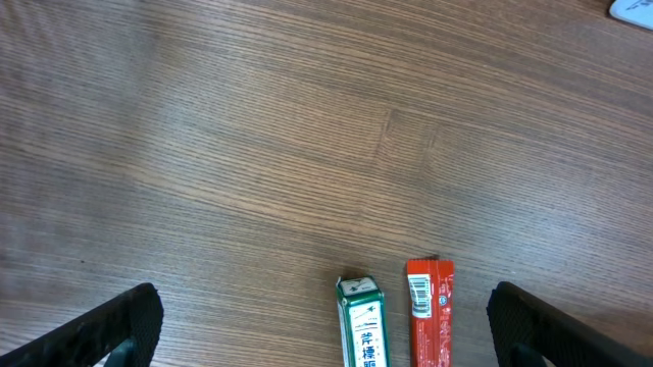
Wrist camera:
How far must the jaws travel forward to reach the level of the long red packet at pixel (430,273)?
12.2cm or so.
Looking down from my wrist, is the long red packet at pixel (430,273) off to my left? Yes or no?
no
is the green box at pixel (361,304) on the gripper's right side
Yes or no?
yes
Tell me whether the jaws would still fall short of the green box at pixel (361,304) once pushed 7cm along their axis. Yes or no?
yes
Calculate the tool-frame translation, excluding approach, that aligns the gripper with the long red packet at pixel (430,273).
The gripper should go 7.7cm to the right and 9.6cm down.
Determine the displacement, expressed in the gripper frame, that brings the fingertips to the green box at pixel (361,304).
The TCP reaches the green box at pixel (361,304) after a tool-frame translation of 2.4cm to the right, 9.8cm down and 9.3cm forward.
